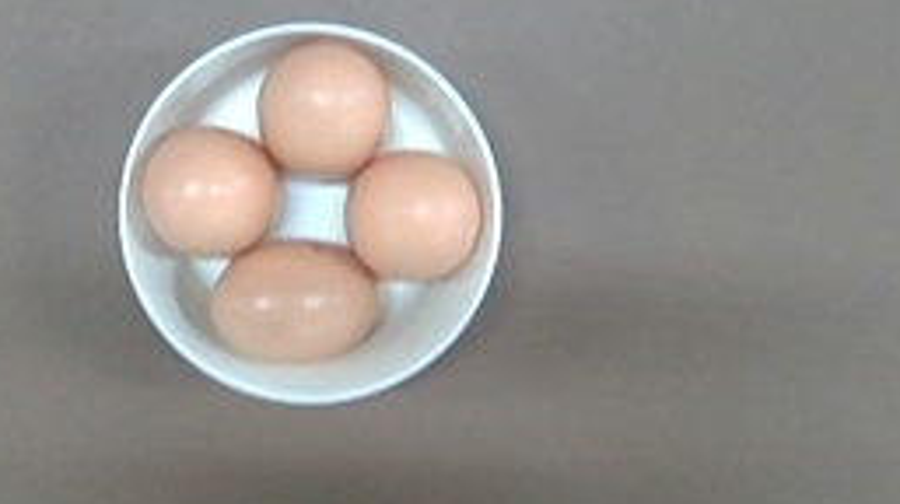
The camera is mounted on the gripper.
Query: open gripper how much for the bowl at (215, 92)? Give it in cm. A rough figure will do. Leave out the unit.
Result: 12
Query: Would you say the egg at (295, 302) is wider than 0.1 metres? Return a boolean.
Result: false
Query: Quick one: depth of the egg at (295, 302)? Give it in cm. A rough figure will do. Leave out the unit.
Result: 43
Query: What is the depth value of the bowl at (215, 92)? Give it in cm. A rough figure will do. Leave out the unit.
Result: 44
